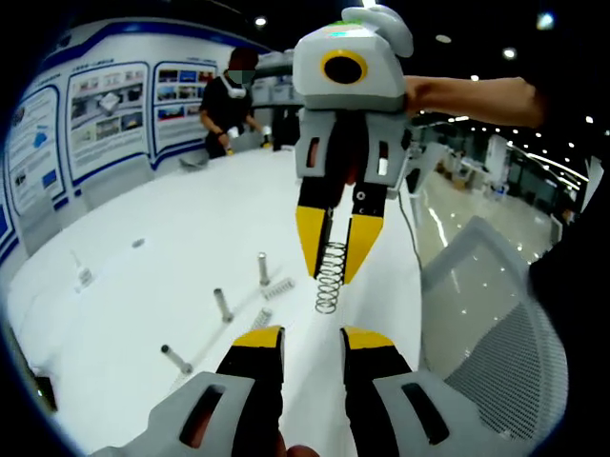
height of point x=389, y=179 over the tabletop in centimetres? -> 20.4 centimeters
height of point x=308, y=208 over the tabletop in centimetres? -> 18.0 centimeters
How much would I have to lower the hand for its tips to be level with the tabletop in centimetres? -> 12.4 centimeters
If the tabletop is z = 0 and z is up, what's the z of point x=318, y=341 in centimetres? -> 0.0 centimeters
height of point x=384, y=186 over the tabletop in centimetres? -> 20.0 centimeters
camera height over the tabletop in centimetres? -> 23.4 centimeters
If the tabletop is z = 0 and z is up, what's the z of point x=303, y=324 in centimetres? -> 0.0 centimeters
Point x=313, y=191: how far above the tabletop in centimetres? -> 18.9 centimeters
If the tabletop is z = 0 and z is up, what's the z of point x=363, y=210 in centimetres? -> 18.5 centimeters
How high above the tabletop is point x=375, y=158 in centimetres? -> 21.5 centimeters
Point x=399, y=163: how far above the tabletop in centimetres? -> 21.5 centimeters
